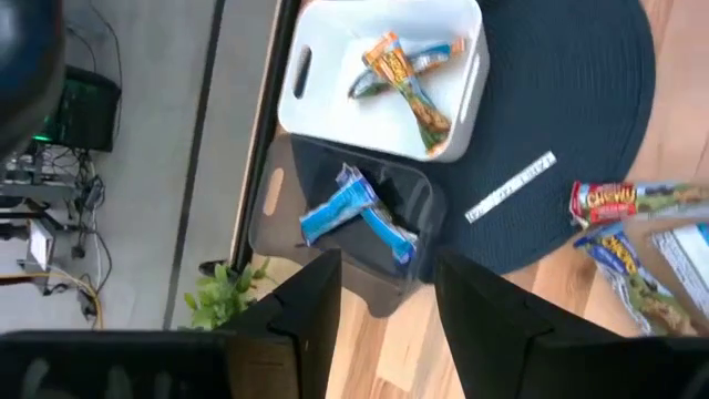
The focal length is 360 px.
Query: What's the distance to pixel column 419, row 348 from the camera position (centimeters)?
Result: 38.7 cm or so.
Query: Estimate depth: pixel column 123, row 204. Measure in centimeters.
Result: Maybe 237.2 cm.
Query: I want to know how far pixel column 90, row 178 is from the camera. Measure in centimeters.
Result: About 258.4 cm.
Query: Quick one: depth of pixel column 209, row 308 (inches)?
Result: It's 14.3 in away.
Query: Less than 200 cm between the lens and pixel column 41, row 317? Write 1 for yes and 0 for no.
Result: 0
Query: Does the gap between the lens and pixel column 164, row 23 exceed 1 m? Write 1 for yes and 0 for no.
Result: 1
